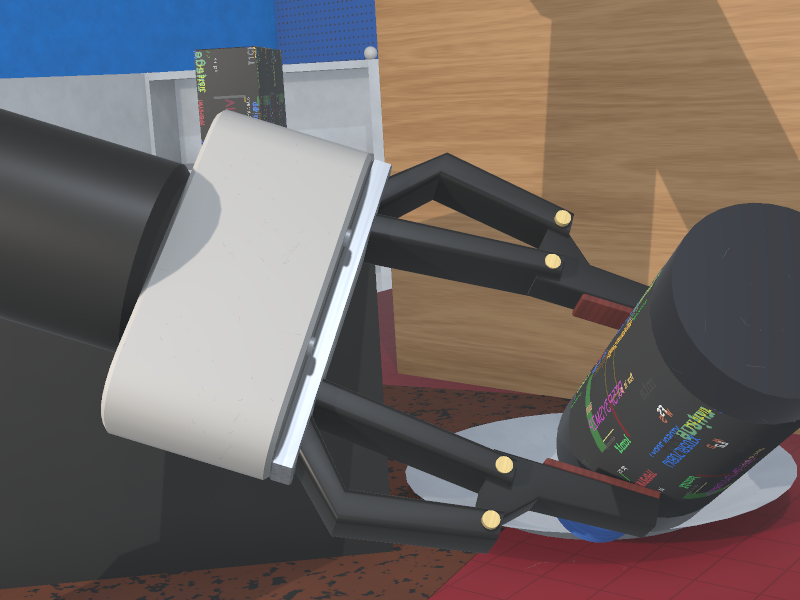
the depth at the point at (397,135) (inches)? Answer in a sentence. Relative to the camera, the point at (397,135) sits at a depth of 45.6 inches.
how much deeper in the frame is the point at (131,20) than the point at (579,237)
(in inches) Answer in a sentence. Along the optical axis, the point at (131,20) is offset behind the point at (579,237) by 135.2 inches.
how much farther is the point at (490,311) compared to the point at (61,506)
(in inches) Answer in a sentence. The depth of the point at (490,311) exceeds that of the point at (61,506) by 15.4 inches.
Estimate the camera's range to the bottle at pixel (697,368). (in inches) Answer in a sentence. The z-distance from the camera to the bottle at pixel (697,368) is 10.7 inches.
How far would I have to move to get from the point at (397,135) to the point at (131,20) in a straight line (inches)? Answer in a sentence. The distance from the point at (397,135) to the point at (131,20) is 140.2 inches.
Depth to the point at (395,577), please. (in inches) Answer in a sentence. In this image, the depth of the point at (395,577) is roughly 28.2 inches.
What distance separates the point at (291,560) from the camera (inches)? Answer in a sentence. The estimated depth of the point at (291,560) from the camera is 29.5 inches.
